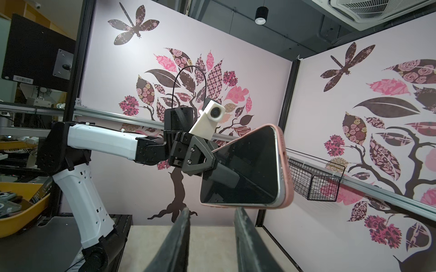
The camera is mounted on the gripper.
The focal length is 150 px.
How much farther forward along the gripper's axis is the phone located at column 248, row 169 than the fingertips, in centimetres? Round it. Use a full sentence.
In the gripper's forward direction, the gap from the tips to the phone located at column 248, row 169 measures 7 cm.
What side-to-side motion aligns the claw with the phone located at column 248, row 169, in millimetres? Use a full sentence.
The lateral move that lines the hand up with the phone located at column 248, row 169 is 41 mm to the right.
